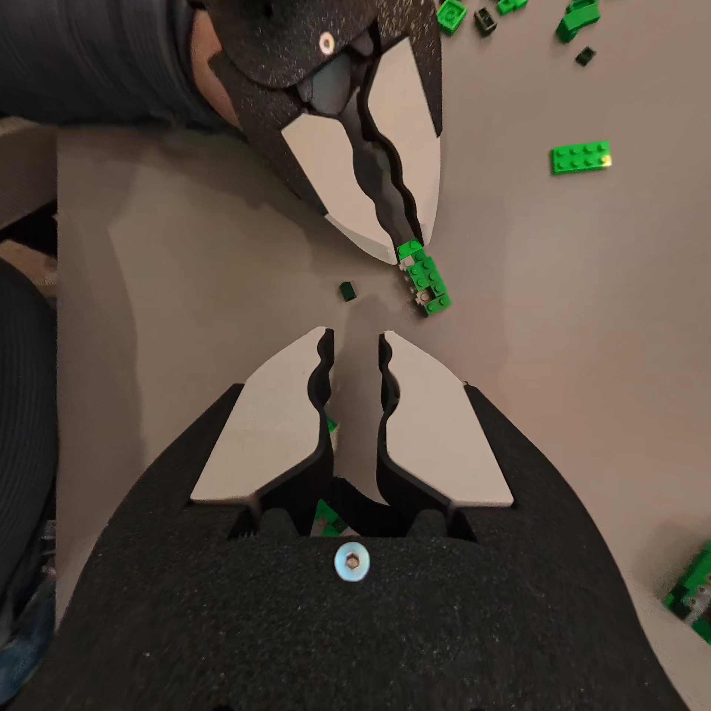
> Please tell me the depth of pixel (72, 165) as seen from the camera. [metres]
About 0.230m from the camera.
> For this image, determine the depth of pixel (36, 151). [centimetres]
The depth is 29.4cm.
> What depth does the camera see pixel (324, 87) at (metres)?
Close to 0.145m.
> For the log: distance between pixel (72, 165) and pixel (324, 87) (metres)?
0.220m
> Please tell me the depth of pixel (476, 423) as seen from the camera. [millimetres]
The camera is 81mm from pixel (476, 423).
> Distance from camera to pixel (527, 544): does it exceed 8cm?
Nope
